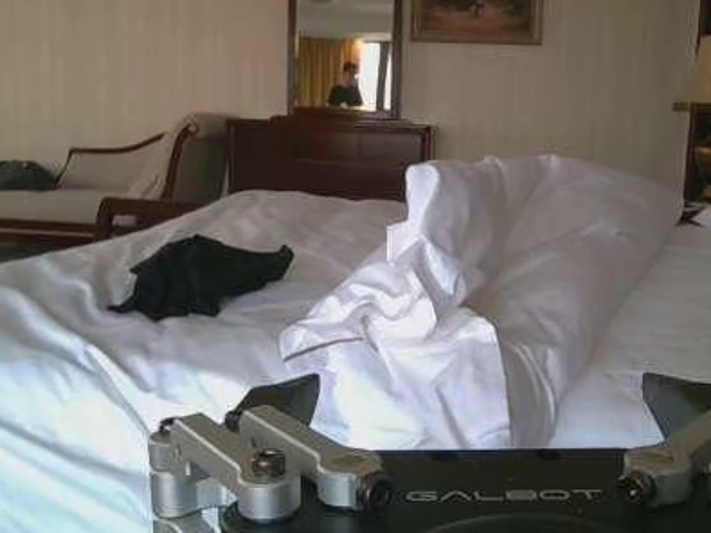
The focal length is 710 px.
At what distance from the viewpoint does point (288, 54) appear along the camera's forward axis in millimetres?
4369

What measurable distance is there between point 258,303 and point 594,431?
1.857 ft

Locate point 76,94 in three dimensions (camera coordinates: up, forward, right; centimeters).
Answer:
(110.4, 470.7, -176.3)

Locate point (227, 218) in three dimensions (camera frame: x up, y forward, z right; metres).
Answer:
(0.133, 2.000, -0.343)

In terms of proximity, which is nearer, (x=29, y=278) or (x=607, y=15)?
(x=29, y=278)

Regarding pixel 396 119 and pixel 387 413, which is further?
pixel 396 119

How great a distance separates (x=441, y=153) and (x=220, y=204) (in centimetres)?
229.0

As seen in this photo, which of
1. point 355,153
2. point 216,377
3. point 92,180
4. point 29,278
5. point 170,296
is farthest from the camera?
point 92,180

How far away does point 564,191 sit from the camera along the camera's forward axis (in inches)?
55.22

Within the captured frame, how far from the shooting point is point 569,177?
1.450m

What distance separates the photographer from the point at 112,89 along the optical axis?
4.659 m

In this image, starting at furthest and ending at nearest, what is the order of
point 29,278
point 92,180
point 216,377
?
1. point 92,180
2. point 29,278
3. point 216,377

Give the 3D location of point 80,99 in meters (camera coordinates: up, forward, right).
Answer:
(1.071, 4.711, -1.741)

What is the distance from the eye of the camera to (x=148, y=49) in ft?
14.986

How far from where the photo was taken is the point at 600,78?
4122mm

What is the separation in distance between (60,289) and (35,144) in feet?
13.217

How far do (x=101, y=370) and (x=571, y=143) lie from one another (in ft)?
12.362

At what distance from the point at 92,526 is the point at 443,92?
3.790m

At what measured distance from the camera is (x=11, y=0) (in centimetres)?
465.9

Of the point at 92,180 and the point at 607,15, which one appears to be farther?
the point at 92,180

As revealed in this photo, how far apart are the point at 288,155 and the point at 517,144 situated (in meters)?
1.388

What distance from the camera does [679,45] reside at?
400.0cm

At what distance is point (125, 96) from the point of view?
15.272ft
